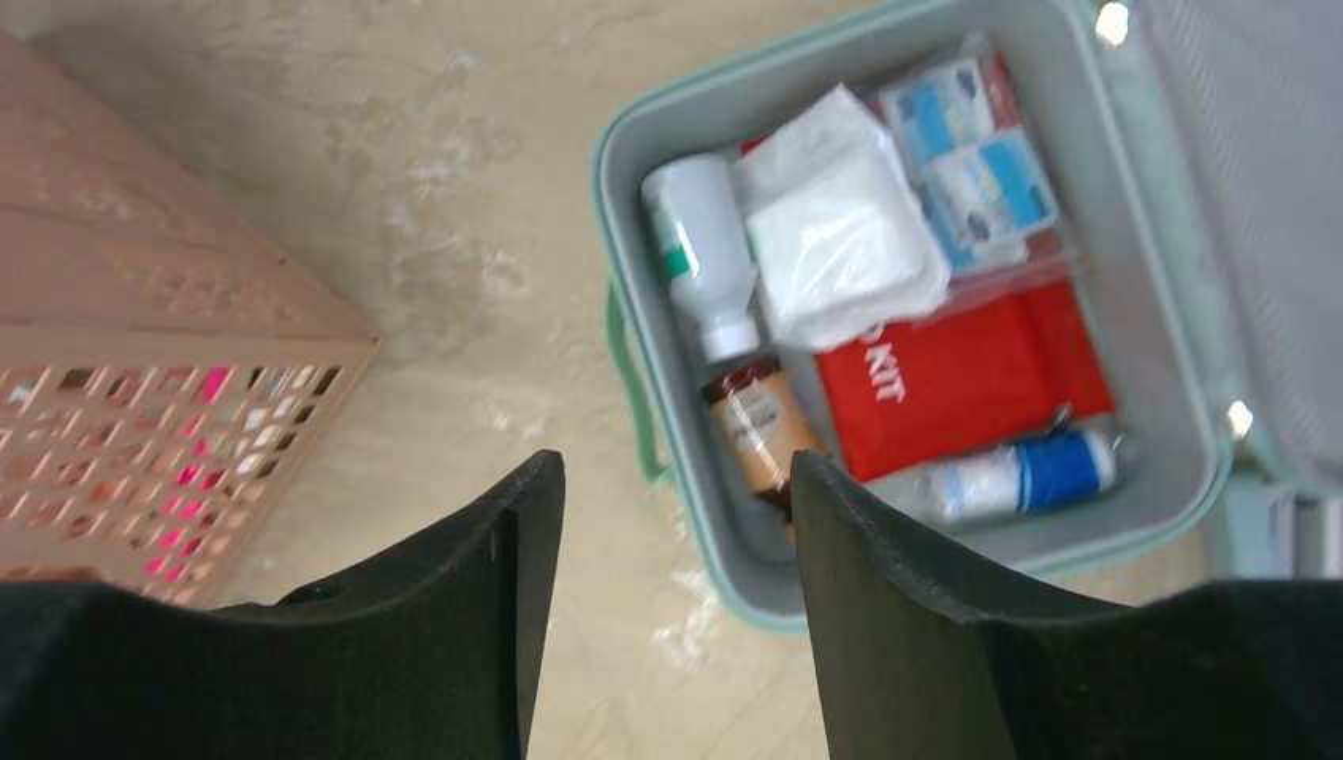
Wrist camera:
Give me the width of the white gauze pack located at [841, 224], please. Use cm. 8.0
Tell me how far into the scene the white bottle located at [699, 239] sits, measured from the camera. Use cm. 33.8
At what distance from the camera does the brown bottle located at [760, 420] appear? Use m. 0.336
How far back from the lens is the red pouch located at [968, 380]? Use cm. 34.0
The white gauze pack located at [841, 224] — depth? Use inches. 12.8
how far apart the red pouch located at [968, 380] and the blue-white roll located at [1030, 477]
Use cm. 5.4
